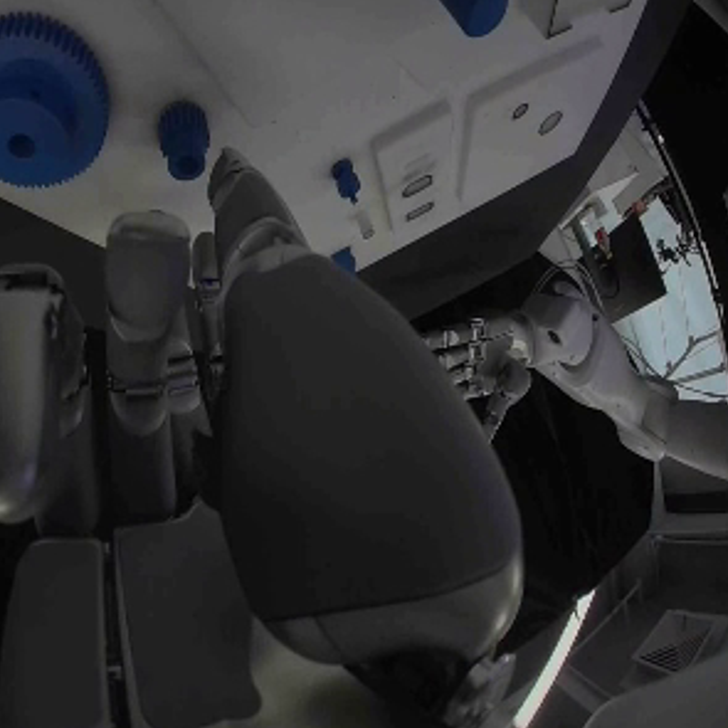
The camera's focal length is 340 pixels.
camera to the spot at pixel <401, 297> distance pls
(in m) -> 0.531 m
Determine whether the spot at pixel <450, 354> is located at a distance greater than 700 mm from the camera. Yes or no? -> no
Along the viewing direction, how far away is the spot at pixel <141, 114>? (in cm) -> 9.5 cm
